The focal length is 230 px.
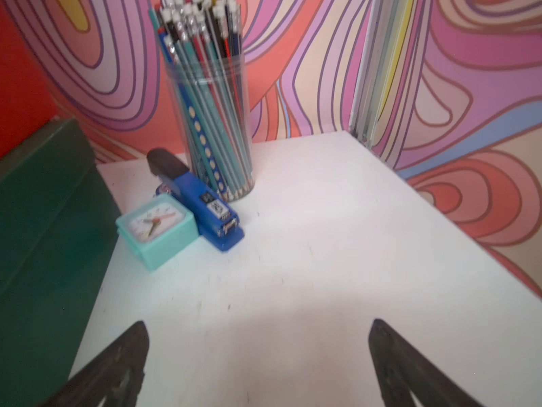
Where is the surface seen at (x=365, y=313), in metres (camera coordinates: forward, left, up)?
(0.186, -0.075, -0.082)

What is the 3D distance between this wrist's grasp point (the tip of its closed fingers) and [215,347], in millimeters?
93

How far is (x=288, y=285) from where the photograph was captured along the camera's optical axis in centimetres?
20.4

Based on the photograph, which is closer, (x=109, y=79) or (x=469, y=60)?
(x=469, y=60)

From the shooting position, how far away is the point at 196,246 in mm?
236

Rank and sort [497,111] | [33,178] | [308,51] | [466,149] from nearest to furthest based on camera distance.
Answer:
[33,178], [497,111], [466,149], [308,51]

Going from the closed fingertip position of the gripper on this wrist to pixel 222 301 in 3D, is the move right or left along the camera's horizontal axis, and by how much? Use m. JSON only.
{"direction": "left", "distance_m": 0.038}

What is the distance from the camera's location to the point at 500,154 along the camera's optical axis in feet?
0.806

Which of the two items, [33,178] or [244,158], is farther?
[244,158]

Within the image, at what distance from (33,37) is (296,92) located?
39.4 cm

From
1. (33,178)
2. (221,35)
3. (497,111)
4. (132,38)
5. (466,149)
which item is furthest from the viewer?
(132,38)

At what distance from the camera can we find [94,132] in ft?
1.252

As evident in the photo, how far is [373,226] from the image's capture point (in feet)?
0.855

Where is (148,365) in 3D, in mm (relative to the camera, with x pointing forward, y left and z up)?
(157, 87, -106)

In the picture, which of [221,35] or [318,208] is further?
[318,208]

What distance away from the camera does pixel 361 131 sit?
453mm

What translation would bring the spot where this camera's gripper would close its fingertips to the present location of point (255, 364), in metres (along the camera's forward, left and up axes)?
(0.063, 0.008, -0.053)

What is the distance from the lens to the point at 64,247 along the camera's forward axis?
0.165 m

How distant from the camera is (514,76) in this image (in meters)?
0.224

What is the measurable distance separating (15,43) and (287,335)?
301 millimetres

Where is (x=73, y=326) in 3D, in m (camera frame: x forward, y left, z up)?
(0.164, 0.148, -0.086)

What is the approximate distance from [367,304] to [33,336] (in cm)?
23.1

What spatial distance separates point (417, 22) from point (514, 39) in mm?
131

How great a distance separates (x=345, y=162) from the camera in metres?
0.367

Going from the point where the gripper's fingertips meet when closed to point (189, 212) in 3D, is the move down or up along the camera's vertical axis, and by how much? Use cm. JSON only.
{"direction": "up", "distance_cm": 4.2}

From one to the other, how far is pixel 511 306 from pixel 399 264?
8.1cm

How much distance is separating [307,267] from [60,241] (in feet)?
0.656
